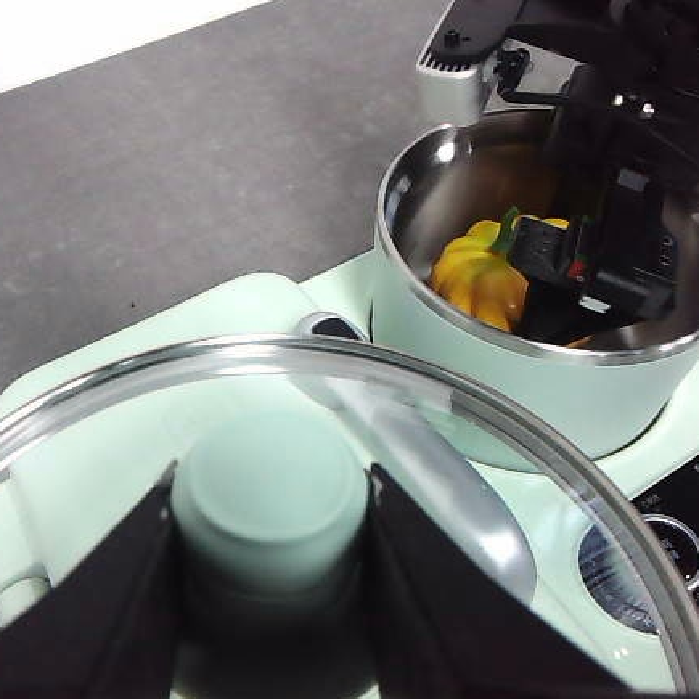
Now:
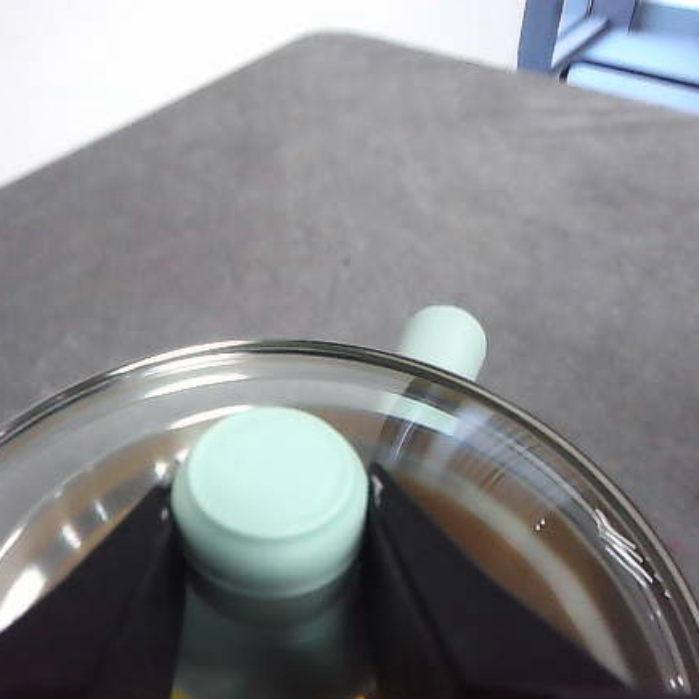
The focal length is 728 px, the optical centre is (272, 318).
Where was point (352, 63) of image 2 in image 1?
out of view
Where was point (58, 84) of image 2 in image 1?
out of view
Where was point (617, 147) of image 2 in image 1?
out of view
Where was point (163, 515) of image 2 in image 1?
on the gripper
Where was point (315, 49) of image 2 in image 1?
out of view
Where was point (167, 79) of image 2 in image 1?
out of view
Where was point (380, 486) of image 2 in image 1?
on the gripper
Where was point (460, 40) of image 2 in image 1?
out of view
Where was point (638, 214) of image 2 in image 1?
out of view
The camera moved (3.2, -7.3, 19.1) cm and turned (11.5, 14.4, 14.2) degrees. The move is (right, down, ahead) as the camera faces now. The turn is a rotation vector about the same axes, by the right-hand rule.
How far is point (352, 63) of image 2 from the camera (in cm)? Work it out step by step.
Same point in image 1: out of view, so can't triangulate
Depth by eye ≈ 79.7 cm
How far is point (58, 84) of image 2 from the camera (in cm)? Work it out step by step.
Same point in image 1: out of view, so can't triangulate
Depth by eye ≈ 62.4 cm
